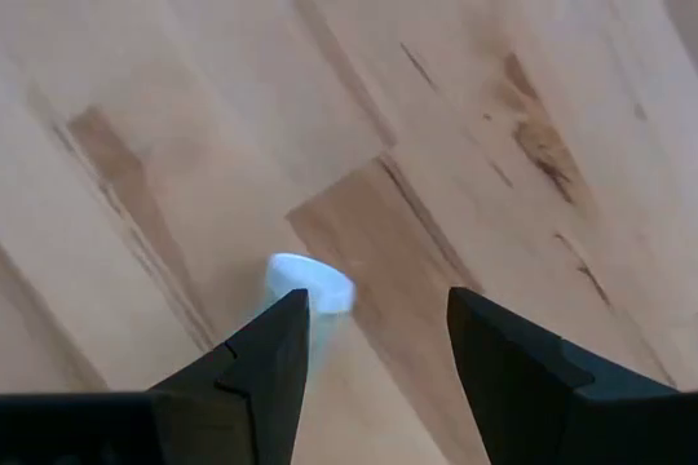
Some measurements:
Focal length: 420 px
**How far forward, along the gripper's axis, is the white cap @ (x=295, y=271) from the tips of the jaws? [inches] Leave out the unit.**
1

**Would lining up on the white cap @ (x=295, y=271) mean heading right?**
no

